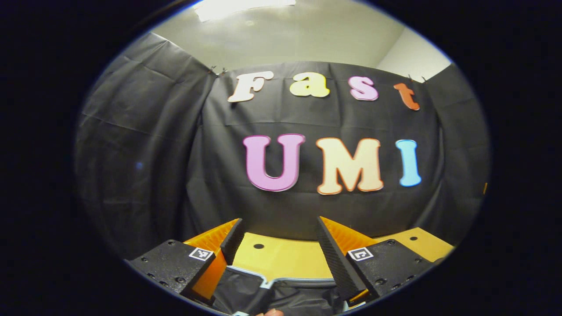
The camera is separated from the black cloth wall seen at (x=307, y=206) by 0.638 m.
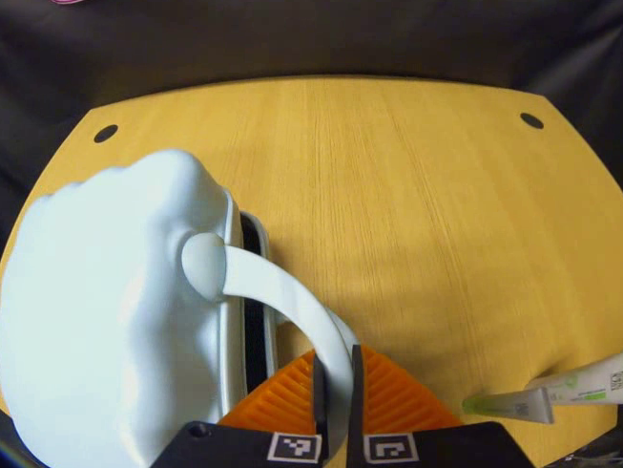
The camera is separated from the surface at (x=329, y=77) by 0.537 m.
